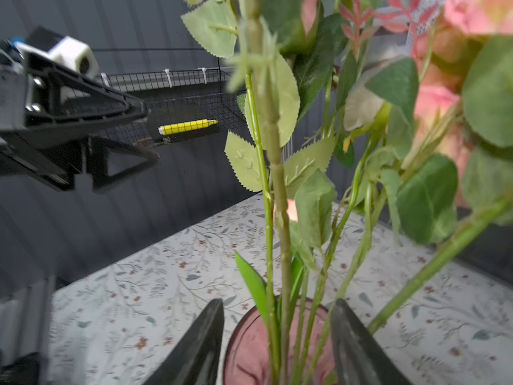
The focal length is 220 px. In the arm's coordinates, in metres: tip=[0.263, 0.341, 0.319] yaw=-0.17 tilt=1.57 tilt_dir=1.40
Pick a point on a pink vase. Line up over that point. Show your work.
Pink vase: at (247, 360)
Going straight down, the gripper lands: below the picture
Error right in the picture ≈ -0.027 m
Error up in the picture ≈ 0.037 m
Picture right, in the arm's axes = (cos(yaw), sin(yaw)) = (cos(-0.17), sin(-0.17)) = (0.986, -0.169)
Picture up, in the arm's axes = (-sin(yaw), cos(yaw)) = (0.169, 0.986)
Move = error right × picture right + error up × picture up = -0.027 × (0.986, -0.169) + 0.037 × (0.169, 0.986) = (-0.020, 0.041) m
New position = tip + move = (0.263, 0.341) + (-0.020, 0.041) = (0.243, 0.382) m
Distance to move = √((-0.020)² + 0.041²) = 0.046 m
Already lined up (within 0.02 m)? 0.046 ≥ 0.02, so no
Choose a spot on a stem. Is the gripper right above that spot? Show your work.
Stem: at (271, 302)
Going straight down, the gripper lands: below the picture
Error right in the picture ≈ -0.006 m
Error up in the picture ≈ 0.055 m
Picture right, in the arm's axes = (cos(yaw), sin(yaw)) = (cos(-0.17), sin(-0.17)) = (0.986, -0.169)
Picture up, in the arm's axes = (-sin(yaw), cos(yaw)) = (0.169, 0.986)
Move = error right × picture right + error up × picture up = -0.006 × (0.986, -0.169) + 0.055 × (0.169, 0.986) = (0.003, 0.055) m
New position = tip + move = (0.263, 0.341) + (0.003, 0.055) = (0.266, 0.396) m
Distance to move = √(0.003² + 0.055²) = 0.055 m
Lined up (within 0.02 m)? 0.055 ≥ 0.02, so no
